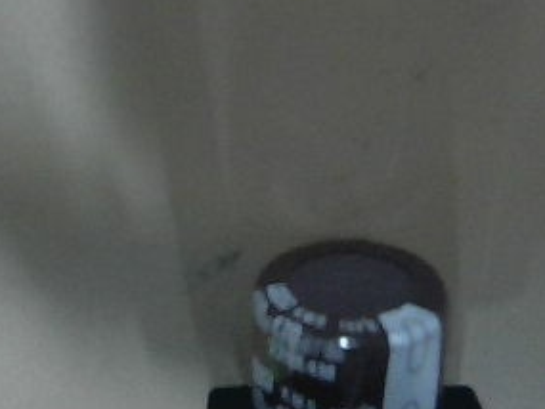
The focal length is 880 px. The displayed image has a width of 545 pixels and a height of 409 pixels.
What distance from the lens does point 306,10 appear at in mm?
136

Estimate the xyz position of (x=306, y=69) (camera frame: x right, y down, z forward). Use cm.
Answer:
(0.6, -2.2, 14.1)

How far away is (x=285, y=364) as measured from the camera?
0.449ft

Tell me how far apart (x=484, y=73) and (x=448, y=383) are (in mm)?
60

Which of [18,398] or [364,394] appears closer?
[364,394]

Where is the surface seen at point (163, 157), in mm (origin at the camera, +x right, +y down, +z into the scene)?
(-18, -8, 148)

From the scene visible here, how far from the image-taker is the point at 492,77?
0.461 ft

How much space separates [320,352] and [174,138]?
0.04 m

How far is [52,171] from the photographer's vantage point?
0.490 feet

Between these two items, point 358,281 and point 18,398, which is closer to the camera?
point 358,281

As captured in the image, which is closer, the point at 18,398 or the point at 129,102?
the point at 129,102

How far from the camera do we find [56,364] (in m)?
0.17

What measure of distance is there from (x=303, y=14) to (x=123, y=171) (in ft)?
0.13

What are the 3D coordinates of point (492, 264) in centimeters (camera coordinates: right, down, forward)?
(3.8, 1.0, 15.6)

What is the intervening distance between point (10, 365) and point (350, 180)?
2.86 inches

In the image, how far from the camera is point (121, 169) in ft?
0.49

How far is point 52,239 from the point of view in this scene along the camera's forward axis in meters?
0.15

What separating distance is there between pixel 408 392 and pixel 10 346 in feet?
0.24

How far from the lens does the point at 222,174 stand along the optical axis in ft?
0.49

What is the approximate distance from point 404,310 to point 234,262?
3.4 cm

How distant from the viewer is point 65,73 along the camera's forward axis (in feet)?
0.46
